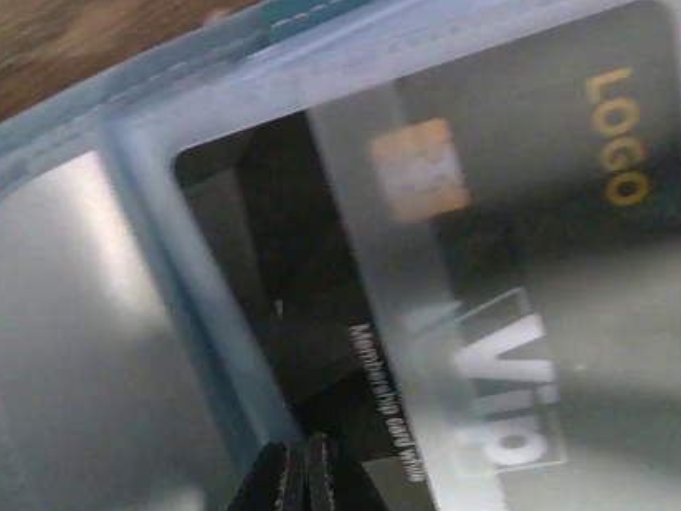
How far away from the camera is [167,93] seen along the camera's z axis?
0.074m

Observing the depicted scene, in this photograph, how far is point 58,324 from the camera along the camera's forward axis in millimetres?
73

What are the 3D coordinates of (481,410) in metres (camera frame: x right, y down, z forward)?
(0.019, 0.021, 0.090)

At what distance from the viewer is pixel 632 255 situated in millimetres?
79

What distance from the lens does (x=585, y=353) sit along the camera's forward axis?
85 mm

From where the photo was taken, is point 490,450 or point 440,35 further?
point 490,450

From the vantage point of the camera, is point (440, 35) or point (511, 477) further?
point (511, 477)

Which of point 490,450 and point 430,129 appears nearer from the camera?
point 430,129

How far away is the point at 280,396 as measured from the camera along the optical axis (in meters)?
0.088

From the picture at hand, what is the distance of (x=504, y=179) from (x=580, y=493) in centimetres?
5.1

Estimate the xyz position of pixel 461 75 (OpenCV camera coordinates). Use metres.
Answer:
(0.013, -0.019, 0.070)

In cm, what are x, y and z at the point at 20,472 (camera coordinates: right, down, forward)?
(-3.8, 2.6, 7.5)

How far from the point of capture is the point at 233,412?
8.9 centimetres

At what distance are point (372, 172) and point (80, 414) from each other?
1.79 inches

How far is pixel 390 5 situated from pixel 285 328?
0.142 feet

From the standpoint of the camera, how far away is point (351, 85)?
7.0 centimetres

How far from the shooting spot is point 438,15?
0.273 ft

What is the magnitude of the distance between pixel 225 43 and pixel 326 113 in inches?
0.85

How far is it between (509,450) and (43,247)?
6.7cm

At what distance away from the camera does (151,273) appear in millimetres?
78

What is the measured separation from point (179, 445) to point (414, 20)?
2.48 inches
